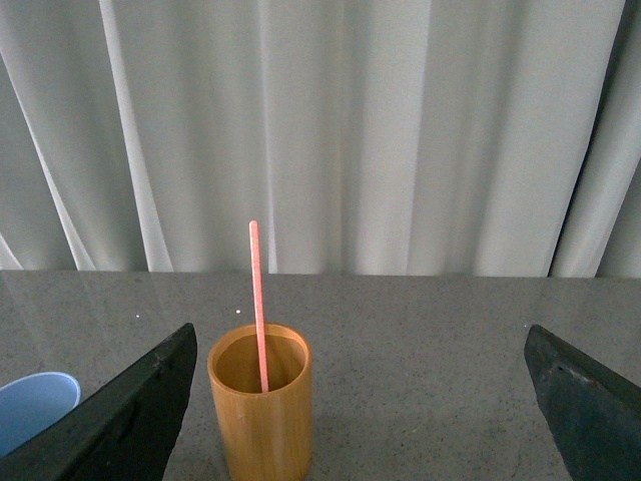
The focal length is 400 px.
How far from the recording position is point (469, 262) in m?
0.65

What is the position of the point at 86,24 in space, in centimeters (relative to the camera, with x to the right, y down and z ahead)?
(-29.7, -28.0, 50.1)

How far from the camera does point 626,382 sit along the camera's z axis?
77 millimetres

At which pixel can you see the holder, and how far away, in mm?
(260, 413), 285 mm

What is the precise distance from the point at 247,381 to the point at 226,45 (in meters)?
0.41

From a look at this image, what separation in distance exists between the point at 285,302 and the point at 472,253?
0.31m

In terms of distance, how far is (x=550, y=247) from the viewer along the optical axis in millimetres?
617

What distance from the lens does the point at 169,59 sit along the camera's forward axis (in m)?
0.49

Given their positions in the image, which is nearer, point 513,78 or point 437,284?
point 513,78

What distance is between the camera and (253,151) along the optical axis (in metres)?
0.58

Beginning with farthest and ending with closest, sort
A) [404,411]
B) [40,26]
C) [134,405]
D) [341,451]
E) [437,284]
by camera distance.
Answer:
1. [437,284]
2. [40,26]
3. [404,411]
4. [341,451]
5. [134,405]

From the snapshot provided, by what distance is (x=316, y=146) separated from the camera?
0.54 meters

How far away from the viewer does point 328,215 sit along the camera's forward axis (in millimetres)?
610

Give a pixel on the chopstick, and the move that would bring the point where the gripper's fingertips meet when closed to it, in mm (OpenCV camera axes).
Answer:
(258, 301), offset (-59, 24, 231)

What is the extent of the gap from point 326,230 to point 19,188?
475 millimetres

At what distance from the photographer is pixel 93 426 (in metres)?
0.07

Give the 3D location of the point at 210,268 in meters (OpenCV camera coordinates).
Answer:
(-0.183, 0.037, 0.664)

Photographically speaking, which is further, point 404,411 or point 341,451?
point 404,411

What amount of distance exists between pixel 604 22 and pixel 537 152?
158 millimetres
